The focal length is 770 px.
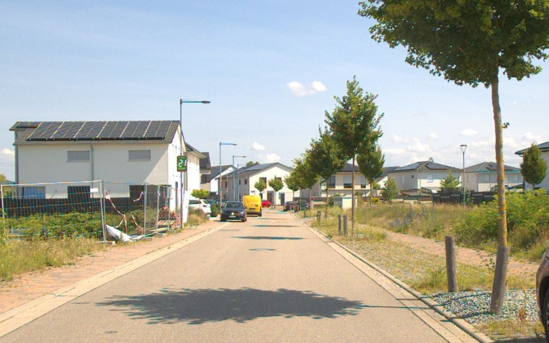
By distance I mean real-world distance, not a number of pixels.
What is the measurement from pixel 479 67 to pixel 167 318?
523cm

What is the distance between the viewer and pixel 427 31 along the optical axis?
10.6 meters

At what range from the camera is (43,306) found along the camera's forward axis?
10509 millimetres

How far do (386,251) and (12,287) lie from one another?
37.4ft

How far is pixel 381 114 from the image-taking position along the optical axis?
1192 inches

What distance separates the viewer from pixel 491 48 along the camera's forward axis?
1030 centimetres

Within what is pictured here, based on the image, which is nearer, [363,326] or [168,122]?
[363,326]

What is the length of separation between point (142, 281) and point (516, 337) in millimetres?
7640

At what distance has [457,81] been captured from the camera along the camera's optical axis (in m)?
10.8

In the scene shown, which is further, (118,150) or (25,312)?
(118,150)

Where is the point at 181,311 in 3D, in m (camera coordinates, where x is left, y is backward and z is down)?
(1.23, -10.16, 1.77)

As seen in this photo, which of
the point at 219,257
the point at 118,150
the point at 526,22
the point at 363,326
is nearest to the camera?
the point at 363,326

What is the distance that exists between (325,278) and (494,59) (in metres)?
5.74

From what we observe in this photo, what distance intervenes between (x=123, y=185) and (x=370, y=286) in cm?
4613

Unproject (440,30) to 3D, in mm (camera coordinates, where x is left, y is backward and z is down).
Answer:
(-2284, -10511, -1857)

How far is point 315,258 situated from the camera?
19.7 metres

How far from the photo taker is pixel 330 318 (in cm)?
958

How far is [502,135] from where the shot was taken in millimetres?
10434

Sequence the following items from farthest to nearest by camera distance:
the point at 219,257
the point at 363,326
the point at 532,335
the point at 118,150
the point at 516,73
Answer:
the point at 118,150 > the point at 219,257 > the point at 516,73 > the point at 363,326 > the point at 532,335

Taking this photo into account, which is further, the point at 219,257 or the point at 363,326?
the point at 219,257

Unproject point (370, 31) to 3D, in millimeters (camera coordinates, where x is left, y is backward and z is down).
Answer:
(-1423, -11311, -1979)

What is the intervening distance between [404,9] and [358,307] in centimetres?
385

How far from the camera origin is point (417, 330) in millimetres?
8779
